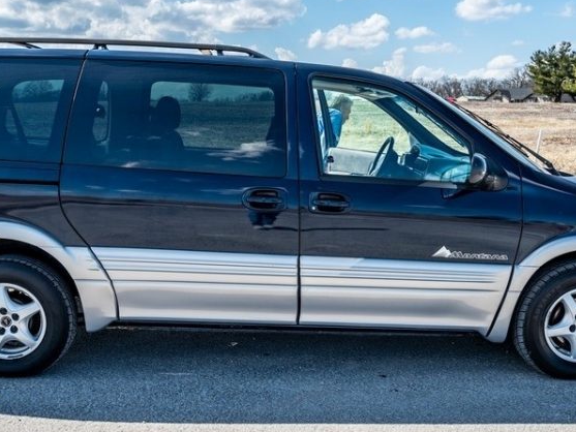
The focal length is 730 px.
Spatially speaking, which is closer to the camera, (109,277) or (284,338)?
(109,277)

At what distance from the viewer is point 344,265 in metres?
4.28

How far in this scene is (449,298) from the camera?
4371mm

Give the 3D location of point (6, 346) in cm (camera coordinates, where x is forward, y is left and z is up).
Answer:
(432, 168, -78)

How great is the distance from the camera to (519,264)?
4.36 meters

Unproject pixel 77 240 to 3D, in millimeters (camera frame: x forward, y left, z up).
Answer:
(4239, 1225, -141)

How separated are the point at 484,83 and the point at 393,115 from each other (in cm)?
6231

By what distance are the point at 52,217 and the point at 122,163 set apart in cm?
51

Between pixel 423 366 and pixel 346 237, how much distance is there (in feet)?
3.50

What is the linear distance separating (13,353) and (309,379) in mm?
1766

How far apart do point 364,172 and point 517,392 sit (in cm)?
157

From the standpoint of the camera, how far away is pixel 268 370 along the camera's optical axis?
178 inches

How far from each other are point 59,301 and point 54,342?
0.26 m

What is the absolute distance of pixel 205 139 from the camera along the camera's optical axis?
4287mm

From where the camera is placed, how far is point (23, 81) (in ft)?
14.2

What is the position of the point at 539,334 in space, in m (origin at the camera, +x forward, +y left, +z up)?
(4.43, -1.51, -0.72)

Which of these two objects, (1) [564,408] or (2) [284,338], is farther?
(2) [284,338]

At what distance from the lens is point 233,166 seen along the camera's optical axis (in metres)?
4.27

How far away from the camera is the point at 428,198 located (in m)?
4.30

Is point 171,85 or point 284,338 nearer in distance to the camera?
point 171,85

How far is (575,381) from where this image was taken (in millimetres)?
4486
